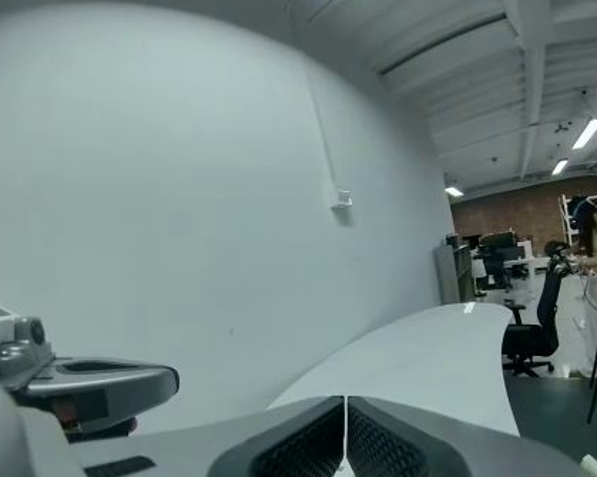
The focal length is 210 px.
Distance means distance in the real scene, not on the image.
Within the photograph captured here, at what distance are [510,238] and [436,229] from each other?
2.74 metres

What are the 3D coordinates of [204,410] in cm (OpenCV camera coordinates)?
(-25.7, 40.2, 42.4)

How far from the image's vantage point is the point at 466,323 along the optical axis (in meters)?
0.60

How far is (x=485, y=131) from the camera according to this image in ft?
7.88

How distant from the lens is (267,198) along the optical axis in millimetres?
708

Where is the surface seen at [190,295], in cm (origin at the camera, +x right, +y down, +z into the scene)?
(-26.7, 12.6, 50.7)

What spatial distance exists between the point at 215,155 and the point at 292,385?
2.295 feet

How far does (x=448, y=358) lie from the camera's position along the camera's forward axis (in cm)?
43.8

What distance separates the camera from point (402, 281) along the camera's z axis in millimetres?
1099

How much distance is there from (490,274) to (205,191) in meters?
3.98

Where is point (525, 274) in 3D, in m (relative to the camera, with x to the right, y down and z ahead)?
(4.825, 0.477, 3.096)

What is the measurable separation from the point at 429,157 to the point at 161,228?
7.575ft

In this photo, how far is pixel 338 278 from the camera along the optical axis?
0.81 m

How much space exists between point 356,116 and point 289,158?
0.66 meters

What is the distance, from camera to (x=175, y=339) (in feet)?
1.50

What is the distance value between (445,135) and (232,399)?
3631 millimetres

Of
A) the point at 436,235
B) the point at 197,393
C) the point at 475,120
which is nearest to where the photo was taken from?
the point at 197,393

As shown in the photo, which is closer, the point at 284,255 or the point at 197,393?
the point at 197,393

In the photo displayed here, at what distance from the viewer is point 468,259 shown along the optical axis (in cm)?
172.0

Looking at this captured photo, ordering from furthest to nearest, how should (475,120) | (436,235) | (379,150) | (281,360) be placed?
(475,120)
(436,235)
(379,150)
(281,360)

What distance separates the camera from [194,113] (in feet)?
2.05

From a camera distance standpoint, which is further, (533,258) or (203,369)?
(533,258)

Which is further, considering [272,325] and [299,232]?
[299,232]
